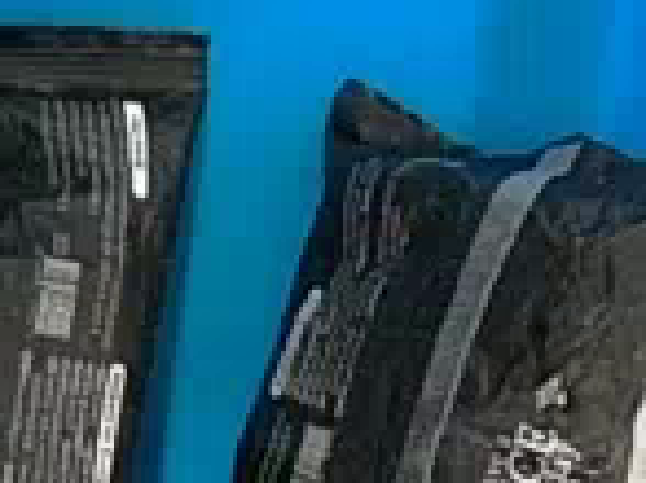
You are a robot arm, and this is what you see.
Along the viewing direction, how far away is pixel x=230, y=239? Roughly 21.5 centimetres
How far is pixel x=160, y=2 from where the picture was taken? Roughly 21.2 centimetres
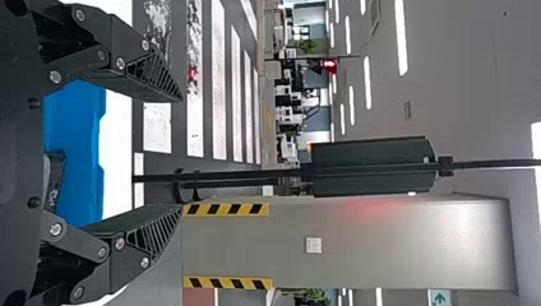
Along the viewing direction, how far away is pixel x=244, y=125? Roughly 517.1 centimetres
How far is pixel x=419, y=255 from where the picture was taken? Roughly 210.9 centimetres
